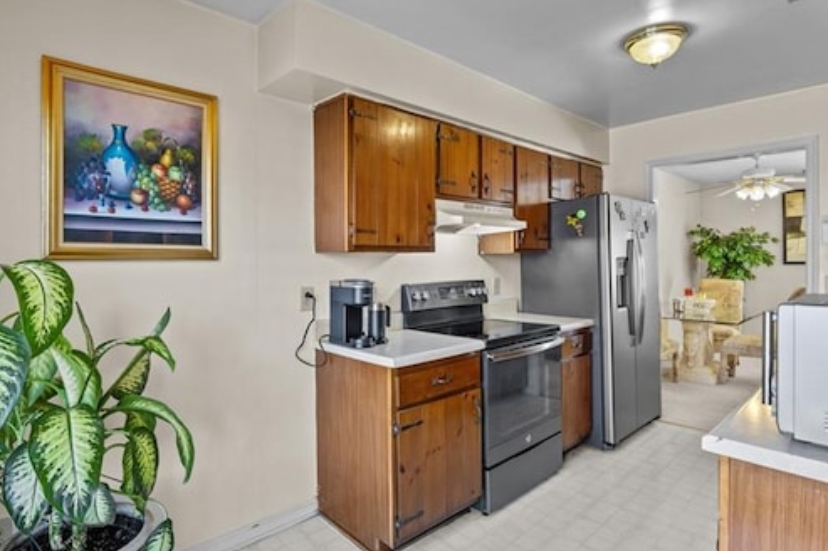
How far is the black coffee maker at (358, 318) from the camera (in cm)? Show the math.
Edges: (358, 279), (358, 348)
True size ≈ 35.1 cm
Size in pixels = 348 - 279 = 69 px
Focal length ≈ 480 px
Distance from the camera = focal length · true size / size in pixels = 480 · 35.1 / 69 = 244.2 cm
